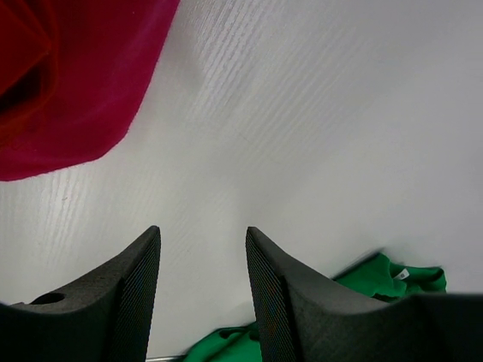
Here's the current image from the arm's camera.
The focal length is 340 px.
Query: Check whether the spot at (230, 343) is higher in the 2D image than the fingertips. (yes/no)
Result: No.
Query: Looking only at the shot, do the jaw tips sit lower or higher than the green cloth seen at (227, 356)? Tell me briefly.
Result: In the shot, the jaw tips appear higher than the green cloth seen at (227, 356).
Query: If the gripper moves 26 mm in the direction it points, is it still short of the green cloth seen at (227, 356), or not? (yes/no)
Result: Yes
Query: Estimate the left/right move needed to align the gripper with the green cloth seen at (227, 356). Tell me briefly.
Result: Looks like 29 mm to the right.
